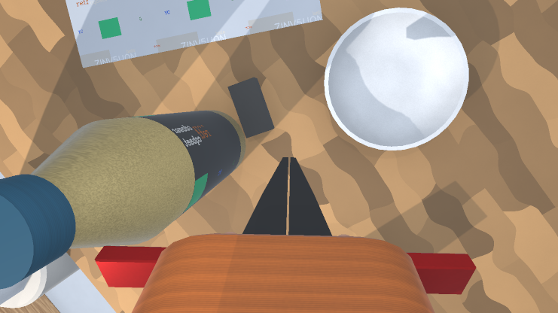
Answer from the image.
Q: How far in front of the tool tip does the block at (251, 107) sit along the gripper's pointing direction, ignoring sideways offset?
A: 77 mm
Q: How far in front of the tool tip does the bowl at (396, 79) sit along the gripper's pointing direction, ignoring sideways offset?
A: 82 mm
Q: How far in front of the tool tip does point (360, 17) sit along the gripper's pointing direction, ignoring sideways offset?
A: 106 mm
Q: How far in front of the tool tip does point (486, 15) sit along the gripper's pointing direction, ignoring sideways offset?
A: 98 mm
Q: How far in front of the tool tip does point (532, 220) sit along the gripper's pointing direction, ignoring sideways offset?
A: 36 mm
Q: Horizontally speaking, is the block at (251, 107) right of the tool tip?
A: no
